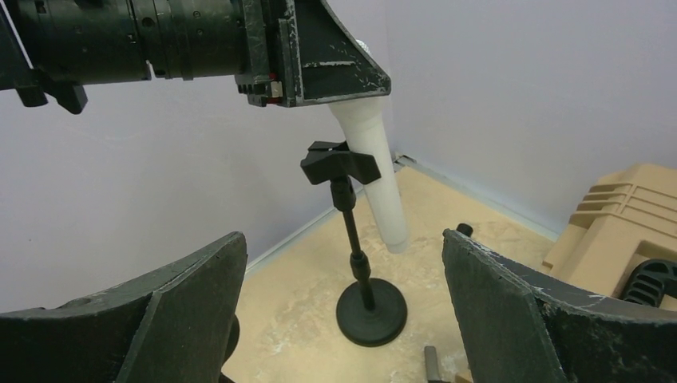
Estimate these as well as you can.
**Question:** Where along the depth axis is point [504, 101], counting from the camera? (in centimeters) Leave out the unit.
**Answer:** 55.6

**Question:** Where along the depth axis is point [552, 228], counting from the camera? (in centimeters) Leave out the unit.
**Answer:** 59.5

**Question:** Where along the depth axis is point [209, 54], counting from the camera? (in centimeters) Leave out the unit.
**Answer:** 20.2

**Question:** Where along the depth axis is point [371, 358], counting from the camera? (in centimeters) Leave out the unit.
**Answer:** 49.0

**Question:** Where along the depth axis is point [192, 43], counting from the camera? (in centimeters) Leave out the unit.
**Answer:** 19.4

**Question:** Where along the depth axis is point [138, 229], counting from the camera? (in centimeters) Leave out the unit.
**Answer:** 54.2

